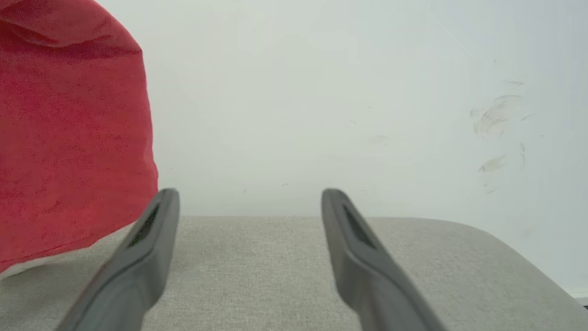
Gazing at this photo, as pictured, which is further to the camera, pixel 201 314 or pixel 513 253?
pixel 513 253

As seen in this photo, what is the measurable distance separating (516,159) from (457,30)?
0.266 metres

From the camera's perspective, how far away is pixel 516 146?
0.693m

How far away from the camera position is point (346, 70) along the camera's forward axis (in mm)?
606

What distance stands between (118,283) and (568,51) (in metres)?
0.793

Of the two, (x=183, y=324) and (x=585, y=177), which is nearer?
(x=183, y=324)

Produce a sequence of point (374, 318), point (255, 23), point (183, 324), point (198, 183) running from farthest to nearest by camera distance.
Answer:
point (198, 183) > point (255, 23) > point (183, 324) > point (374, 318)

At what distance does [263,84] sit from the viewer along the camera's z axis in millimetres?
592

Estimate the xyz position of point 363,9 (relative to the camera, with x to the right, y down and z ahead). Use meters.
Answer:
(0.107, -0.243, 0.581)

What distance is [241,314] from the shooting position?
0.985 ft

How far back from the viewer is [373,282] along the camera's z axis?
77 mm

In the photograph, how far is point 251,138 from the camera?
0.618 meters

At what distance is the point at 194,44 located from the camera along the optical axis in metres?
0.559

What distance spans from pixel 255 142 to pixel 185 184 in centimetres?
14.7

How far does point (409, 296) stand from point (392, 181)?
2.055 feet

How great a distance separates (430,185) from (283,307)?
467 mm

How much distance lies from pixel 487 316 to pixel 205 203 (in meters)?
0.460

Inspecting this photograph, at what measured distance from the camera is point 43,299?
0.945ft

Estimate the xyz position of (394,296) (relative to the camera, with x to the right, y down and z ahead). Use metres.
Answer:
(0.020, 0.026, 0.073)

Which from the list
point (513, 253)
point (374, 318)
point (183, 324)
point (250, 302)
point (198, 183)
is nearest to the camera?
point (374, 318)

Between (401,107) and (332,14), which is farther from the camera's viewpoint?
(401,107)

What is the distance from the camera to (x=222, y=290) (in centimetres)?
32.6

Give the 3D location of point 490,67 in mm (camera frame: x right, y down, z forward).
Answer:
(323, -163, 640)
